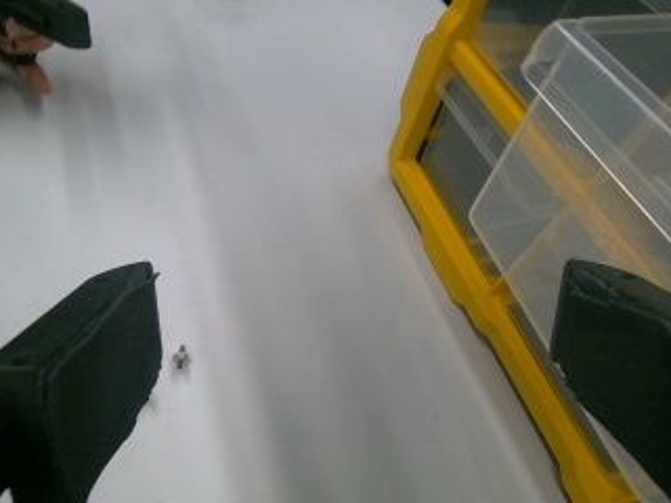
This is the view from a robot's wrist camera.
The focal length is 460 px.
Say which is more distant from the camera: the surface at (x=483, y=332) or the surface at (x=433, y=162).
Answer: the surface at (x=433, y=162)
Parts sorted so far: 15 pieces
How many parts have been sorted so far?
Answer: 15 pieces
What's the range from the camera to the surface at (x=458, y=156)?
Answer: 306 mm
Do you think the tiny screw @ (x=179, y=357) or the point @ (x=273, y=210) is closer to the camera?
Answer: the tiny screw
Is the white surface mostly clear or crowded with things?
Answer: Mostly clear
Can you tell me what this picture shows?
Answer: A close view of a white surface with a tiny metallic piece on it, a yellow-framed case and a clear plastic bin on the right, dark gripper fingers at the edges, and part of a hand at the top left.
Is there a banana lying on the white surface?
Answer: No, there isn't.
